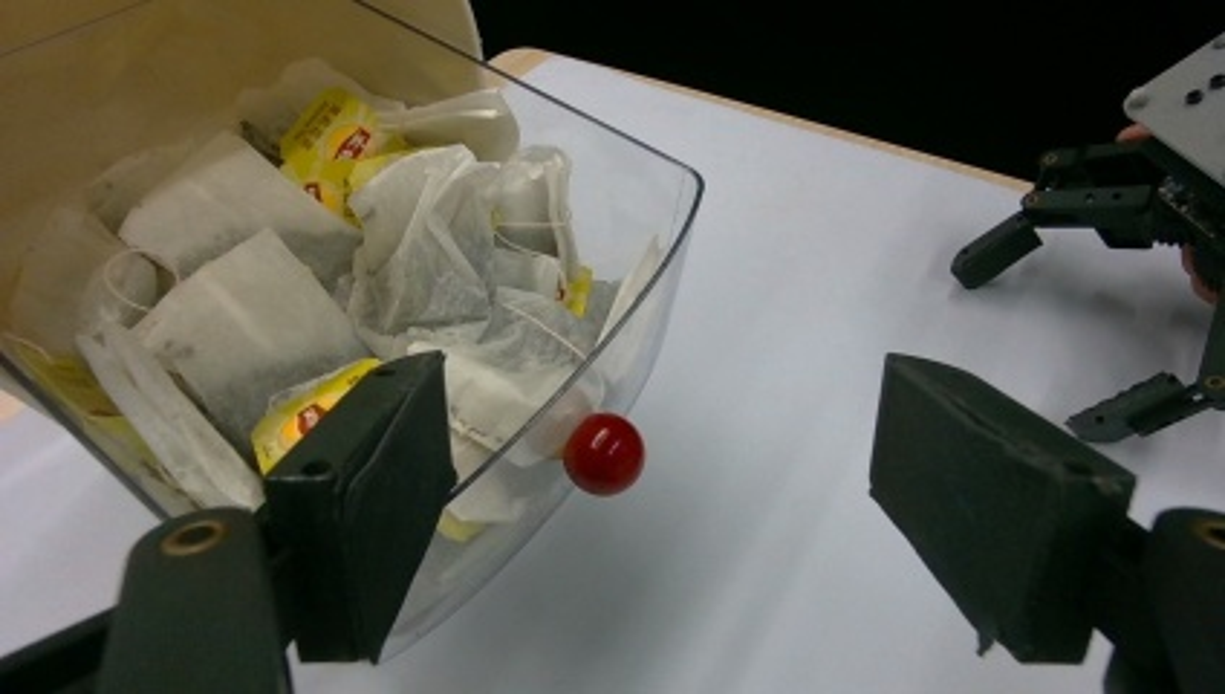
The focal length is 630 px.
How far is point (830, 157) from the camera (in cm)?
41.7
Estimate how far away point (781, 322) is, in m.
0.324
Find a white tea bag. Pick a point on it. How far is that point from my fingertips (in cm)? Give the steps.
Where the fingertips would meet: at (666, 389), depth ~ 11.4 cm
White tea bag: at (249, 328), depth ~ 14.5 cm
Forward = object depth - fingertip depth = 14.5 - 11.4 = 3.1 cm
Right of the fingertips ~ -9.4 cm
Down from the fingertips ~ -1.2 cm
Straight-line distance = sqrt(forward**2 + right**2 + down**2) = sqrt(3.1**2 + (-9.4)**2 + (-1.2)**2) = 10.0 cm
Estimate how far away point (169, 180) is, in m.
0.157
